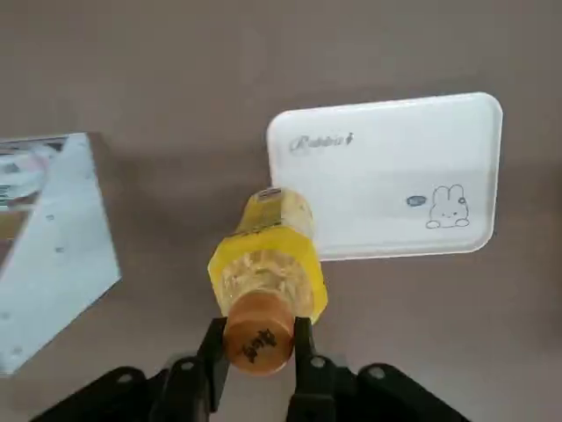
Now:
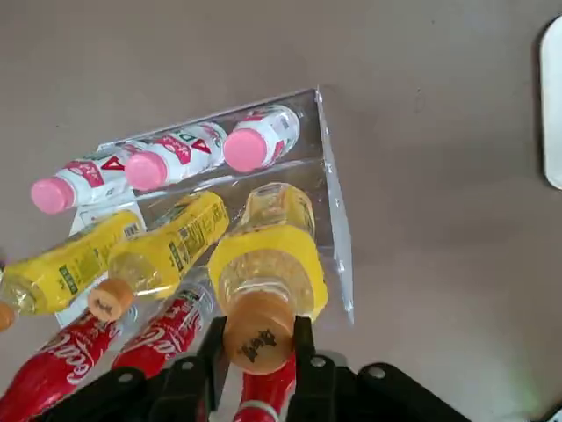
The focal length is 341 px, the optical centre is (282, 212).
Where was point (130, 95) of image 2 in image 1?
out of view
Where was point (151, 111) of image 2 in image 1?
out of view
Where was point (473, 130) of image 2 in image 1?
[222, 196]
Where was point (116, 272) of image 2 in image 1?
out of view
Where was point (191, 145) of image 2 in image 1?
out of view
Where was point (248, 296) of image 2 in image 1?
moved
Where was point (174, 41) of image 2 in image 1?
out of view
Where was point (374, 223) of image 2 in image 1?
[140, 267]
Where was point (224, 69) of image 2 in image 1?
out of view
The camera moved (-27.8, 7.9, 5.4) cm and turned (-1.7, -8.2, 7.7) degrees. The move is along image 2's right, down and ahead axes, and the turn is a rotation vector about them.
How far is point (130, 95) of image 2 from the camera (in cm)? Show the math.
Same point in image 1: out of view, so can't triangulate
Depth by eye ~ 52.4 cm
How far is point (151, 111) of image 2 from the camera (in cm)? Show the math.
Same point in image 1: out of view, so can't triangulate
Depth by eye ~ 52.7 cm
